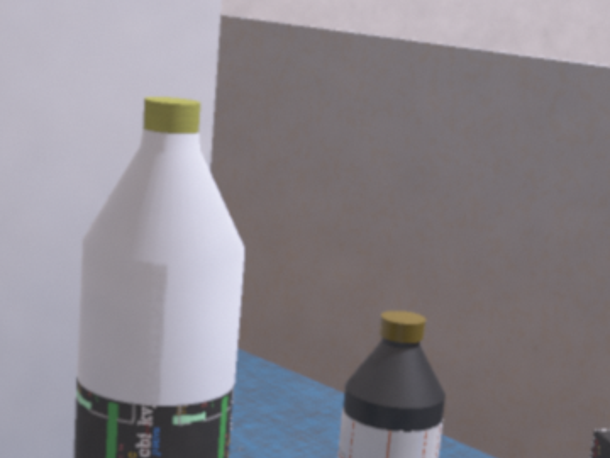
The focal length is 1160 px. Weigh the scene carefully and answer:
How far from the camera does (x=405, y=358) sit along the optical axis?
76.0cm

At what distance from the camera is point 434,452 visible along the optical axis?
30.38 inches

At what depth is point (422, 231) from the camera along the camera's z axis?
146.3 centimetres

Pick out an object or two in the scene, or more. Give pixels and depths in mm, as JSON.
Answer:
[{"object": "bottle", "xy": [155, 401], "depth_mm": 613}]

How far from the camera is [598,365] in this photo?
1.292 meters
